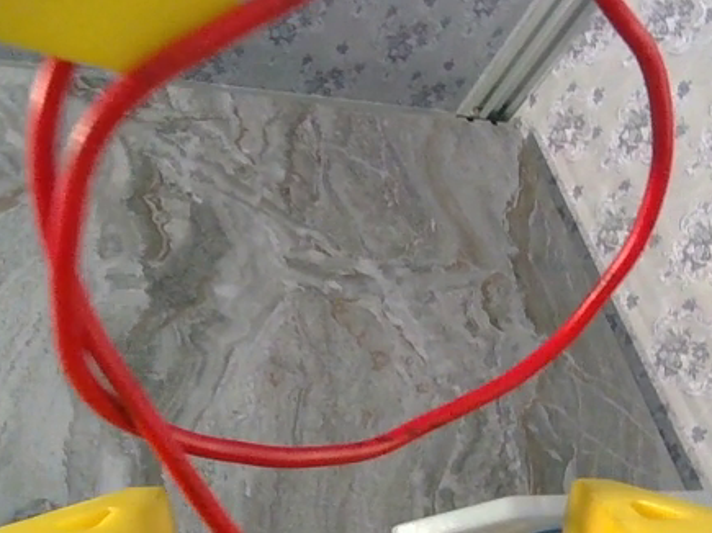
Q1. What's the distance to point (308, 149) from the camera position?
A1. Somewhere near 50.7 centimetres.

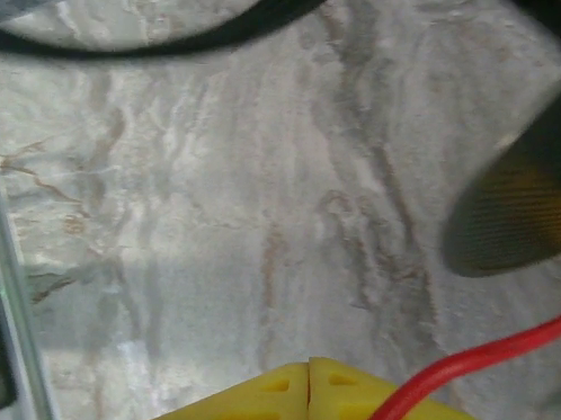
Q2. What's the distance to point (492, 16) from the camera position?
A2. Somewhere near 41.5 centimetres.

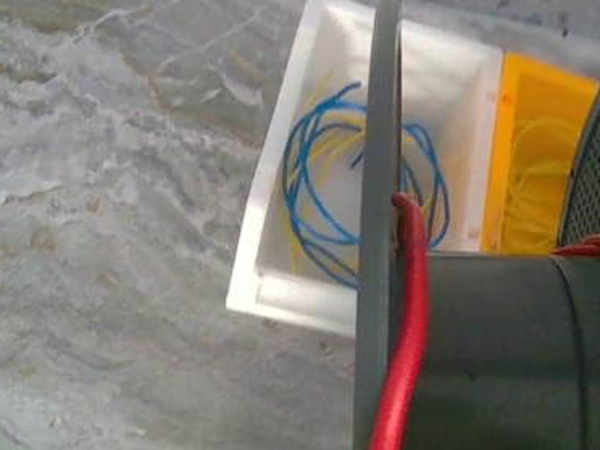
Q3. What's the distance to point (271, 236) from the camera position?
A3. Somewhere near 34.9 centimetres.

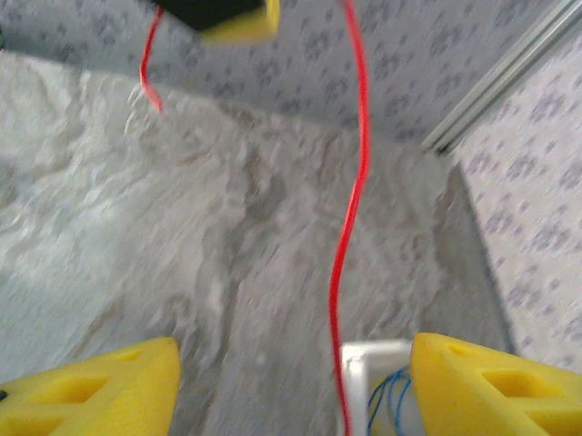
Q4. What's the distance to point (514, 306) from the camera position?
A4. Somewhere near 49.8 centimetres.

